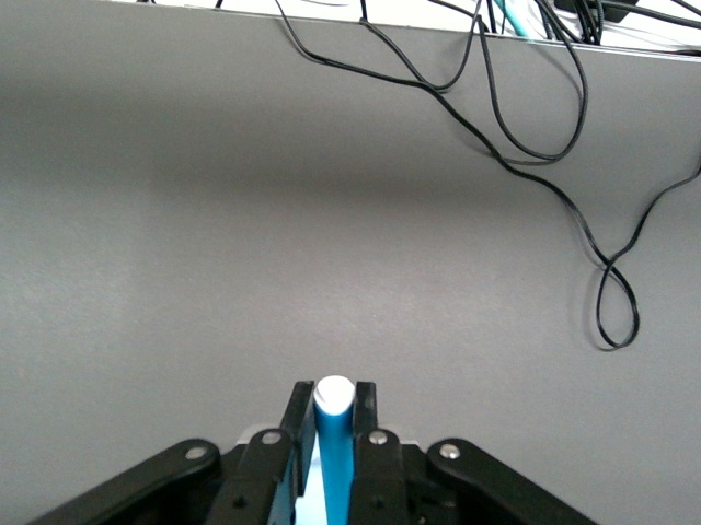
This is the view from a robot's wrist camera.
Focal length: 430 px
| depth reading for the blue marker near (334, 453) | 14 cm. |
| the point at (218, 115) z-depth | 37 cm. |
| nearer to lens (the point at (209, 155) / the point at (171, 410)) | The point at (171, 410). |
